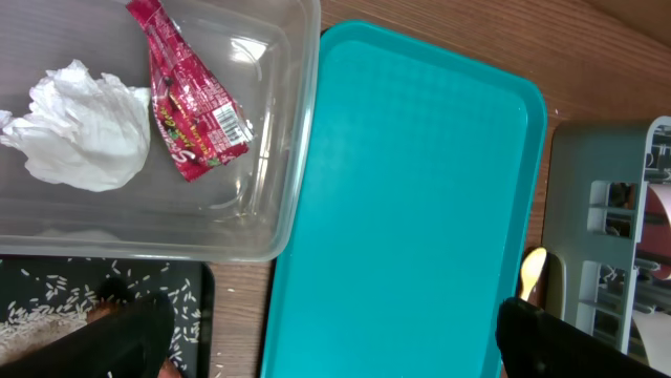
1. Along the tool's pointing axis, how far past the tip is the napkin seen at column 78, row 125? Roughly is fine. Write numbers in words.
sixteen centimetres
2. Move the jaws to point at the napkin seen at column 78, row 125: how far each way? Roughly is fine. Write numbers in words.
eighteen centimetres to the left and one centimetre up
